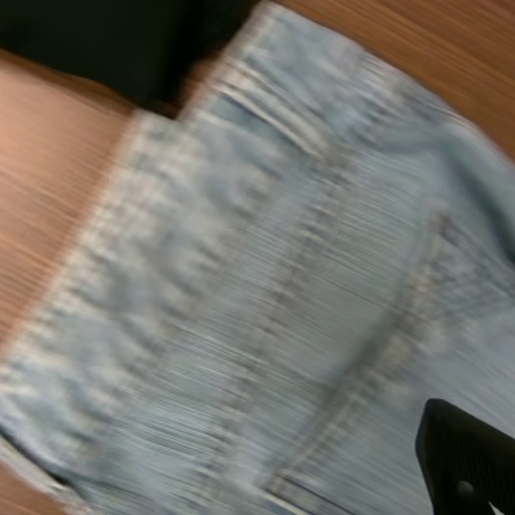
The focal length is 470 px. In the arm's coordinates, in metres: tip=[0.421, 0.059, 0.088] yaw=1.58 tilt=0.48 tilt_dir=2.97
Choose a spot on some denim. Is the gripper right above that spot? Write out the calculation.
Denim: at (329, 271)
Spot straight below the gripper: (175, 342)
Offset right in the picture ≈ 0.066 m
Offset up in the picture ≈ 0.031 m
Picture right, in the arm's axes = (cos(yaw), sin(yaw)) = (cos(1.58), sin(1.58)) = (-0.009, 1.000)
Picture up, in the arm's axes = (-sin(yaw), cos(yaw)) = (-1.000, -0.009)
Move = offset right · picture right + offset up · picture up = 0.066 · (-0.009, 1.000) + 0.031 · (-1.000, -0.009) = (-0.032, 0.066) m
Goal = tip + move = (0.421, 0.059) + (-0.032, 0.066) = (0.389, 0.125) m
Length of the move = √((-0.032)² + 0.066²) = 0.073 m
Lined up (within 0.02 m)? 0.073 ≥ 0.02, so no
